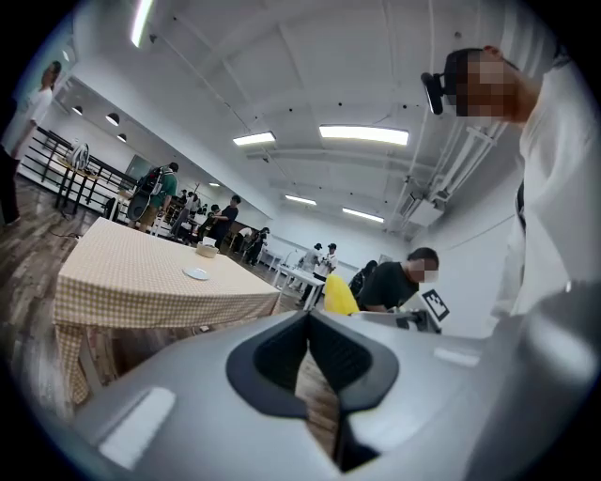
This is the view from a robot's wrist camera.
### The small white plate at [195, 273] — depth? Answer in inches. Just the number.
25.6

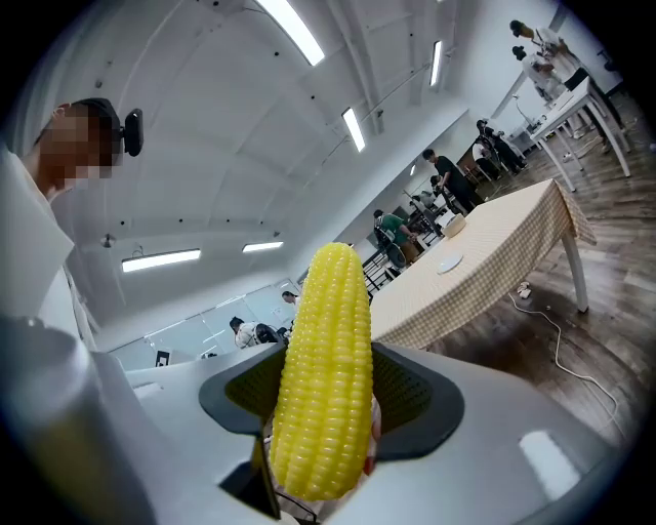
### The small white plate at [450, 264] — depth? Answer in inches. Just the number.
24.6

